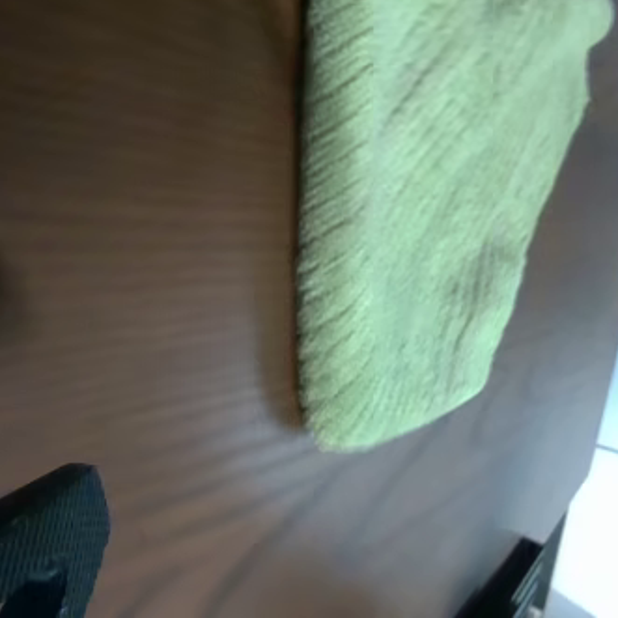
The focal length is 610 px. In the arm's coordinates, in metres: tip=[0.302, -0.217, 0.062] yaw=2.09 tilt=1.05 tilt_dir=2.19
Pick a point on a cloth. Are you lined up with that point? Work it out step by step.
Cloth: pixel (454, 28)
Where the gripper would land if lowered vertically: (74, 372)
Offset right in the picture: about 0.159 m
Offset up in the picture: about 0.073 m
Picture right, in the arm's axes = (cos(yaw), sin(yaw)) = (cos(2.09), sin(2.09)) = (-0.496, 0.868)
Picture up, in the arm's axes = (-sin(yaw), cos(yaw)) = (-0.868, -0.496)
Move = offset right * picture right + offset up * picture up = 0.159 * (-0.496, 0.868) + 0.073 * (-0.868, -0.496) = (-0.142, 0.102) m
New position = tip + move = (0.302, -0.217) + (-0.142, 0.102) = (0.160, -0.115) m
Length of the move = sqrt((-0.142)^2 + 0.102^2) = 0.175 m
Lined up (within 0.02 m)? 0.175 >= 0.02, so no
